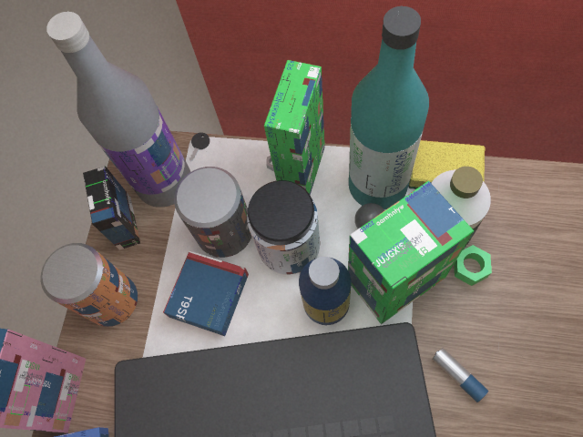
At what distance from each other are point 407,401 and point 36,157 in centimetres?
129.4

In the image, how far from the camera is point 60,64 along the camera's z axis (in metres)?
1.68

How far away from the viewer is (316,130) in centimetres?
67.1

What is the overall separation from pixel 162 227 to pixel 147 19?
1178mm

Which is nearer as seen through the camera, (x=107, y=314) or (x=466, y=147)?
(x=107, y=314)

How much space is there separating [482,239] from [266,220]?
27.7 cm

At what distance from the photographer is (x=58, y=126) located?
1.60 m

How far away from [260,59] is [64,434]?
77.2 centimetres

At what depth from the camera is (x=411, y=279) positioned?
21.57 inches

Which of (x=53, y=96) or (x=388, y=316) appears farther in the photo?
(x=53, y=96)

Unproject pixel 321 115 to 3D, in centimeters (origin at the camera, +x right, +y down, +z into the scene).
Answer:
(3.5, -12.1, 67.6)

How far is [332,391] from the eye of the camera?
637 mm

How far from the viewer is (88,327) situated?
2.290 feet

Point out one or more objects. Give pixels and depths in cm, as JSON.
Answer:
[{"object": "box", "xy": [405, 250], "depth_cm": 53.9}, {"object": "can", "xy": [88, 285], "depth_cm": 58.9}, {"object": "bottle", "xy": [388, 116], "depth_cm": 54.0}]

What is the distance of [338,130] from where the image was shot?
134.8 cm

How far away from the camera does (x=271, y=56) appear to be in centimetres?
112.4

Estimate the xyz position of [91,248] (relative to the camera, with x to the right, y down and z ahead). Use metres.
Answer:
(-0.210, 0.032, 0.606)
